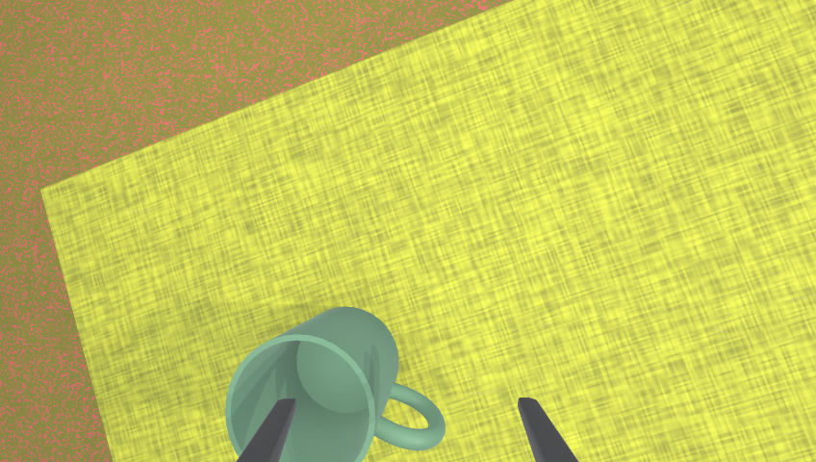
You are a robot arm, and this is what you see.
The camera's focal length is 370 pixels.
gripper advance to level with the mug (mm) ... 100
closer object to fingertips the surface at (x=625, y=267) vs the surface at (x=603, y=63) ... surface at (x=625, y=267)
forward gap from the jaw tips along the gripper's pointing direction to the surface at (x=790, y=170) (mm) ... 126
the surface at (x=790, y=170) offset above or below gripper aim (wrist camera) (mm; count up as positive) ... +68
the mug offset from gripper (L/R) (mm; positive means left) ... +55
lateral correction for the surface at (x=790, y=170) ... right
